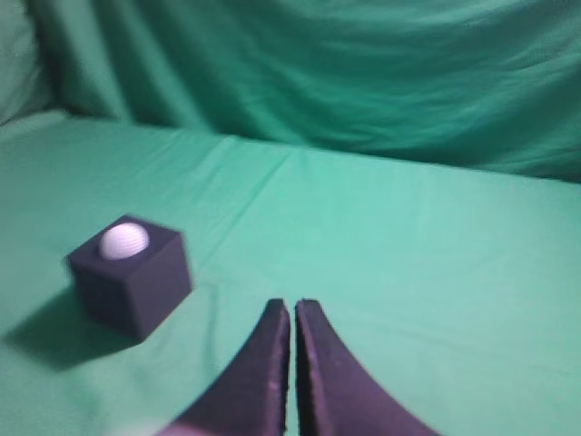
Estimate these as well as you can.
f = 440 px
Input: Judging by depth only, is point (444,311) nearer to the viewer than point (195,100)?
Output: yes
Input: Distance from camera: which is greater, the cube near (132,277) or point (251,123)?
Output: point (251,123)
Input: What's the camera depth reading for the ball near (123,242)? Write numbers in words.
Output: forty-three centimetres
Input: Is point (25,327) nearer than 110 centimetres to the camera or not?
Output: yes
